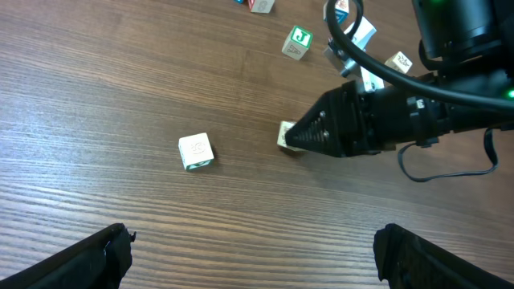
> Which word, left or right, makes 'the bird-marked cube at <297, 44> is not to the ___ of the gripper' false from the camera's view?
right
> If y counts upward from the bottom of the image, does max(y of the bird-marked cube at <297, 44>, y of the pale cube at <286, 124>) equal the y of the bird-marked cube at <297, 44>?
yes
